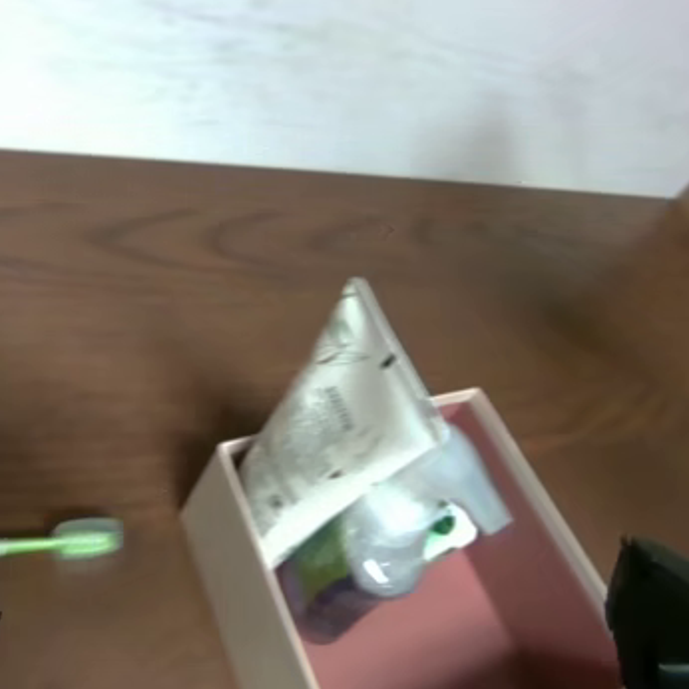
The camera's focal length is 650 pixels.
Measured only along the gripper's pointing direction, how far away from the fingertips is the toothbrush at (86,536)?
about 0.200 m
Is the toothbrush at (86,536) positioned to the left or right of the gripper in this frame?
left
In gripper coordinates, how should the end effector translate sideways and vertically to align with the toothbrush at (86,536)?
left 0.109 m / down 0.175 m
